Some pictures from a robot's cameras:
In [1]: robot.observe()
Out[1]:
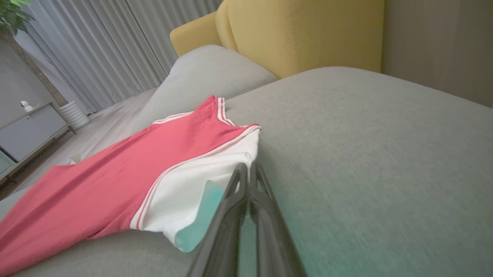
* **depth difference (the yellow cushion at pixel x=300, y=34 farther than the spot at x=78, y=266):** 0.33 m
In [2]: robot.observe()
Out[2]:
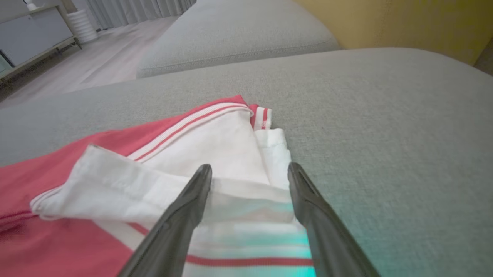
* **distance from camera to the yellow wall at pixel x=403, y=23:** 0.37 m
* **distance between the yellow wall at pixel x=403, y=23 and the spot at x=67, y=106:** 0.63 m
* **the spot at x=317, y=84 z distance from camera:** 0.22 m
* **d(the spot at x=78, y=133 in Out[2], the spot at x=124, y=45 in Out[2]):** 2.44 m
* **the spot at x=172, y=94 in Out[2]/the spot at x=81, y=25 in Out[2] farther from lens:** the spot at x=81, y=25 in Out[2]
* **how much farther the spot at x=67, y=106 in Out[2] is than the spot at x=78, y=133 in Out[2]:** 0.07 m
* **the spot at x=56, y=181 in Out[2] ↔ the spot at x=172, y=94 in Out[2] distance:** 0.15 m
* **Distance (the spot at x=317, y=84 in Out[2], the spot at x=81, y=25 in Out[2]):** 3.45 m
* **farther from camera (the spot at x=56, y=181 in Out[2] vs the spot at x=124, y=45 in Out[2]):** the spot at x=124, y=45 in Out[2]
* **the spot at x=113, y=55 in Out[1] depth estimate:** 2.97 m
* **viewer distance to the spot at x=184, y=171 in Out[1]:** 0.16 m
